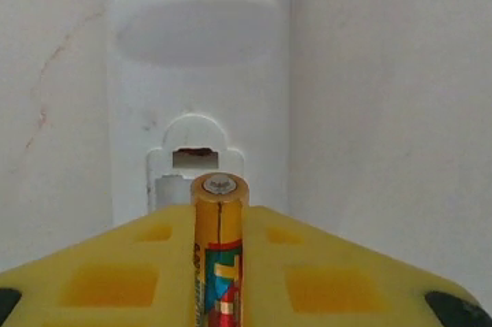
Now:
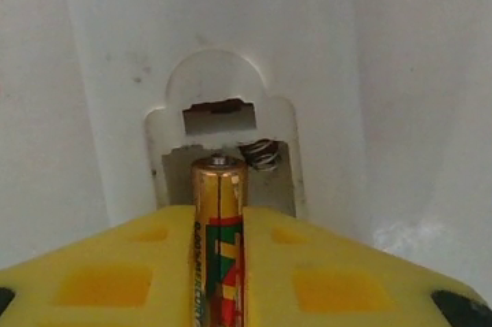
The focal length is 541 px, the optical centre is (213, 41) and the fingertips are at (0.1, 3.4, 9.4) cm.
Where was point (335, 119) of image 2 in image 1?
[269, 169]
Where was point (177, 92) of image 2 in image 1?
[170, 139]
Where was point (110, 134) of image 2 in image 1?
[123, 162]
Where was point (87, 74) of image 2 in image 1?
[113, 120]
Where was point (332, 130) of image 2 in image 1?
[266, 176]
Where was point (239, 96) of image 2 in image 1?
[209, 147]
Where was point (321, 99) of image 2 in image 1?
[261, 155]
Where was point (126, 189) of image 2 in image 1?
[128, 202]
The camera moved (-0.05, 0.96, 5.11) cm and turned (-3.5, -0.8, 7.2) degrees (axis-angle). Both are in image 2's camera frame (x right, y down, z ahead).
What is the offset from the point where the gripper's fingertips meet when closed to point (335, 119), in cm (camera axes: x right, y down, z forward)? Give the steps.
Same point in image 1: (269, 169)
Lens distortion: small
With the camera's turn undone = (269, 169) rotated by (3.5, 0.8, -7.2) degrees = (289, 126)
Parallax in x = 289 − 335 = -46 px
Pixels from centre = 289 − 213 = 76 px
Depth = (focal length × move right − pixels from centre × move ahead) / parallax = (541 × (-0.05) − 76 × 5.11) / (-46) = (-27.05 − 388.36) / (-46) = -415.41 / (-46) = 9.0 cm
Right of the camera = (x − centre x) × depth / focal length = (335 − 213) × 9.0 / 541 = 2.0 cm
Down from the camera = (y − centre y) × depth / focal length = (119 − 41) × 9.0 / 541 = 1.3 cm
Offset = (right, down, depth) − fingertips = (2.0, 1.3, 9.0) − (0.1, 3.4, 9.4) = (1.9, -2.1, -0.4) cm
Would the fingertips close on that exact spot? no
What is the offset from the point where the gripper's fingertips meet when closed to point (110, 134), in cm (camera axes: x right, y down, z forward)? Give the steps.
Same point in image 1: (123, 162)
Lens distortion: small
With the camera's turn undone = (123, 162) rotated by (3.5, 0.8, -7.2) degrees = (145, 137)
Parallax in x = 145 − 110 = 35 px
Pixels from centre = 145 − 213 = -68 px
Depth = (focal length × move right − pixels from centre × move ahead) / parallax = (541 × (-0.05) − (-68) × 5.11) / 35 = (-27.05 − (-347.48)) / 35 = 320.43 / 35 = 9.2 cm
Right of the camera = (x − centre x) × depth / focal length = (110 − 213) × 9.2 / 541 = -1.8 cm
Down from the camera = (y − centre y) × depth / focal length = (134 − 41) × 9.2 / 541 = 1.6 cm
Offset = (right, down, depth) − fingertips = (-1.8, 1.6, 9.2) − (0.1, 3.4, 9.4) = (-1.9, -1.8, -0.2) cm
Would the fingertips close on that exact spot? maybe
